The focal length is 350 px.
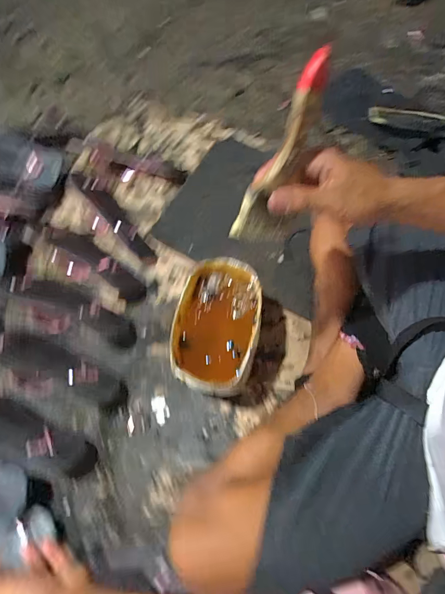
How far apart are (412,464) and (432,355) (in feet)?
0.448

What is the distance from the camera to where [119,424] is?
1.986 ft

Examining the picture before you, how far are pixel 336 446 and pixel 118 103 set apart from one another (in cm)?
82.9

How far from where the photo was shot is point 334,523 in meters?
0.375

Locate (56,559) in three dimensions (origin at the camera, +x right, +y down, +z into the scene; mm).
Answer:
(-198, 316, 437)

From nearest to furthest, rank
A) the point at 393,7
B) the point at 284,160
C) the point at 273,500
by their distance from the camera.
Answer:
the point at 284,160
the point at 273,500
the point at 393,7

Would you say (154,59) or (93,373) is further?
(154,59)

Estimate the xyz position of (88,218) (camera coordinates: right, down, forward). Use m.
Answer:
(-0.276, -0.162, 0.757)

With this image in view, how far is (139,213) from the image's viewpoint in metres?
0.744

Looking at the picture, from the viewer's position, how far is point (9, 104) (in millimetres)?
1011

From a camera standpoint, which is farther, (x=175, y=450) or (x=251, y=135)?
(x=251, y=135)

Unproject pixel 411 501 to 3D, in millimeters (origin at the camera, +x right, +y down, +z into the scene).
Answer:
(218, 235, 391)

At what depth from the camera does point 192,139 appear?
0.776 metres

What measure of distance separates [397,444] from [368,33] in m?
0.995

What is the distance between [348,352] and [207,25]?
999mm

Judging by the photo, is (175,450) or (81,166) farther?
(81,166)

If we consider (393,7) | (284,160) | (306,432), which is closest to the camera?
(284,160)

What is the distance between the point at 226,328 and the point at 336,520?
0.304m

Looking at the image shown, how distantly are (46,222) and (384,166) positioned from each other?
0.707m

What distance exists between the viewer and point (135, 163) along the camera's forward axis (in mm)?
761

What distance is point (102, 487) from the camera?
0.563m

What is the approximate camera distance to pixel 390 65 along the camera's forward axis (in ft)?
2.649

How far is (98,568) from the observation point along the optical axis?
0.503 m
